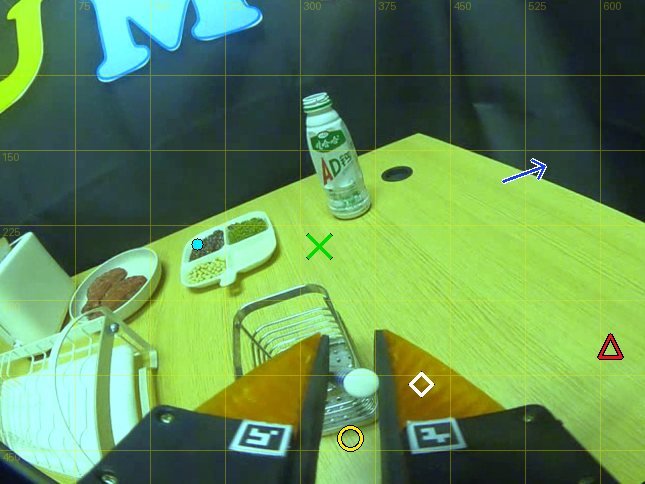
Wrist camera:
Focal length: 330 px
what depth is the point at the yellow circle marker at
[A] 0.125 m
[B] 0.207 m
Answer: B
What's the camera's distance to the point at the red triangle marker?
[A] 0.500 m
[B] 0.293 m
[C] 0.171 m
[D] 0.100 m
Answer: C
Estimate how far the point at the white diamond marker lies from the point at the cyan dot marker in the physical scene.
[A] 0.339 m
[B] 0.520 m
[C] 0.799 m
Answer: B
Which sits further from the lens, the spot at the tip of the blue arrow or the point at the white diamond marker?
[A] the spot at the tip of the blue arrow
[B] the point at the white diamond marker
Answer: A
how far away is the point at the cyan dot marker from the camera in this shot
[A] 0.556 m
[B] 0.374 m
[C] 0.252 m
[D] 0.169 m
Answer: A
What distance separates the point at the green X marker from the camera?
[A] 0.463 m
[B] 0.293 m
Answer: A
